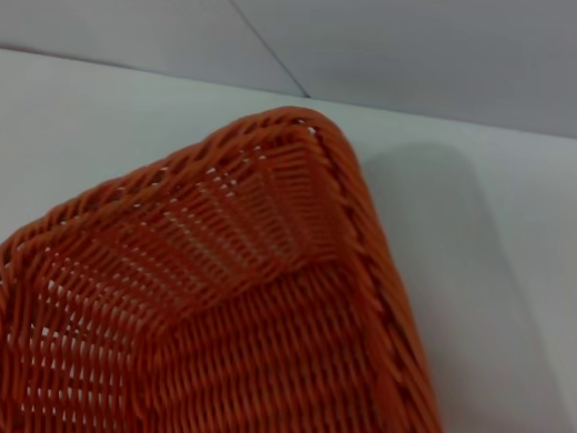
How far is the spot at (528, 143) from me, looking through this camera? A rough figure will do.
35 cm.
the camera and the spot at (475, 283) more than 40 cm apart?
No.
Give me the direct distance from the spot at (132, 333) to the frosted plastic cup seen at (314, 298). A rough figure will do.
Not in view.
